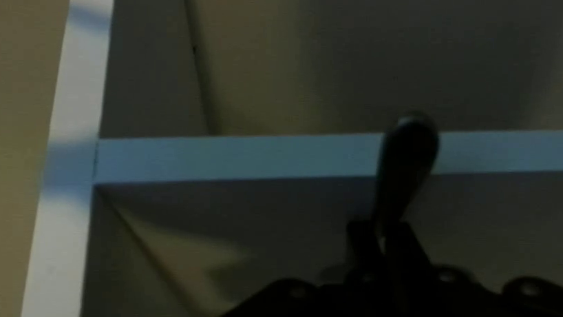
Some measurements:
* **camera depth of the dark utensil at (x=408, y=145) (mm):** 105
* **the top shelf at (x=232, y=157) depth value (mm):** 133
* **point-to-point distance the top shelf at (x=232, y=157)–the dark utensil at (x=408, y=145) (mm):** 48
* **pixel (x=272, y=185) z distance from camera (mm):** 134
